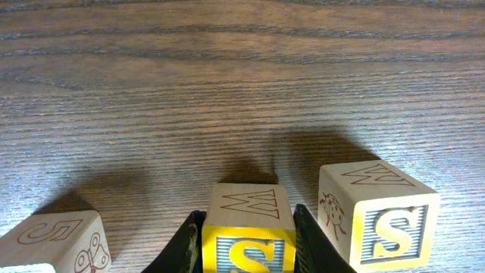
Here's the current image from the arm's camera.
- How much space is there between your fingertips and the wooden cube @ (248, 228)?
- About 0.019 m from the wooden cube @ (248, 228).
